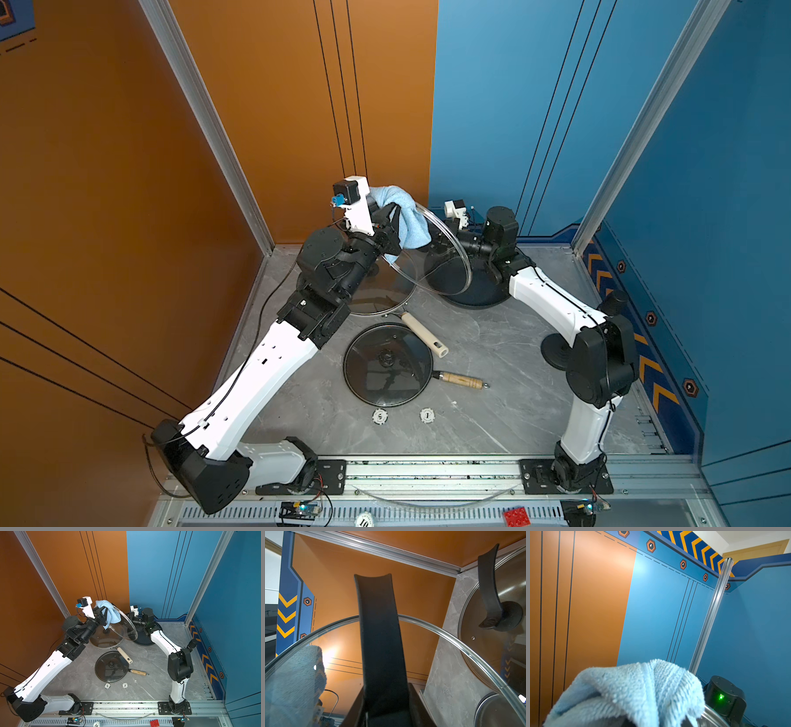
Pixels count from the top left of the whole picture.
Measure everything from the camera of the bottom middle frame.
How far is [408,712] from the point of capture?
7.9 centimetres

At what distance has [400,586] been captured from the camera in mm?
640

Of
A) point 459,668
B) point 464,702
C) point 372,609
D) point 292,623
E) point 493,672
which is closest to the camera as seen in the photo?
point 372,609

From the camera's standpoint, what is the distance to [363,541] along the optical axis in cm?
54.8

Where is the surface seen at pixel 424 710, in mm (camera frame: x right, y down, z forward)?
(17, 45, 67)

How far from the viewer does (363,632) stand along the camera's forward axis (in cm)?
8.6

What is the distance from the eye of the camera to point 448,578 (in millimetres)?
667

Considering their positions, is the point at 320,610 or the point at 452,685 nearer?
the point at 452,685

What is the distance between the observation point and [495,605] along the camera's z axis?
23.7cm

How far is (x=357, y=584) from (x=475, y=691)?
498 millimetres

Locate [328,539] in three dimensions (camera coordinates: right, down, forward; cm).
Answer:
(-35.6, -43.6, 54.1)

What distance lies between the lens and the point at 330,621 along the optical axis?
2.042ft

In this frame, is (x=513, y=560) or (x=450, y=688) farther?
(x=450, y=688)

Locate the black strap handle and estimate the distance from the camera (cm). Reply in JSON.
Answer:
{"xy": [378, 632], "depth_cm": 8.8}

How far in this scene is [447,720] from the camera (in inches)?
19.76

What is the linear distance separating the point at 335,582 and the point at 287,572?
255 mm

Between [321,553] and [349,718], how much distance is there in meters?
0.755

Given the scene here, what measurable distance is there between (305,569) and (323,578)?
4.00 inches
